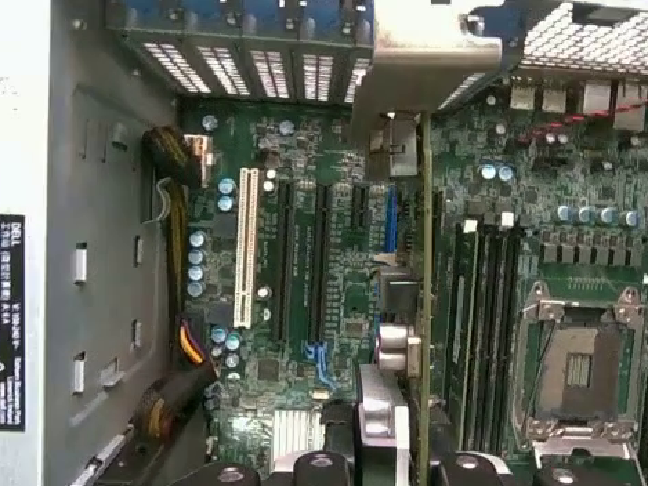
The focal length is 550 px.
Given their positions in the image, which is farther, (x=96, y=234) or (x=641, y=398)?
(x=641, y=398)

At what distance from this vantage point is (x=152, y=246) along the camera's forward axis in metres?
0.269

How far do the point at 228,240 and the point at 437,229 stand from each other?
0.116m

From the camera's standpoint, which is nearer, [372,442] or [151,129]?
[372,442]

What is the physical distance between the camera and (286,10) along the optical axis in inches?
7.57

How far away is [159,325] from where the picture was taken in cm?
28.7

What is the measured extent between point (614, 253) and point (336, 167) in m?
0.167

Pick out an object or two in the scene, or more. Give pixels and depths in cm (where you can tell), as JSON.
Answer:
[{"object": "motherboard", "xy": [326, 155], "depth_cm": 30.5}, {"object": "processor socket", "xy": [580, 361], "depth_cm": 31.2}, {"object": "graphics card", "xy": [424, 265]}]

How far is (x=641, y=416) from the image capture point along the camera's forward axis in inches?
12.39

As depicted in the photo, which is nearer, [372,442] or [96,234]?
[372,442]

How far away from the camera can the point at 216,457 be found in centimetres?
31.0

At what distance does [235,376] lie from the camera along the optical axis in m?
0.308

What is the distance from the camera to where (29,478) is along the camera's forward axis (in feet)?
0.539

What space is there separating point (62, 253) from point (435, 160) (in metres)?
0.203

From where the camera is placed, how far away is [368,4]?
182 mm

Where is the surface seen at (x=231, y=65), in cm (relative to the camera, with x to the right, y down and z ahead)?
(-3.9, -7.5, 23.4)

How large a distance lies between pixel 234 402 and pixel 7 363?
6.38 inches

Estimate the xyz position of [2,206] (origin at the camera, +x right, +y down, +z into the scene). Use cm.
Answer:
(-9.2, -1.0, 16.0)
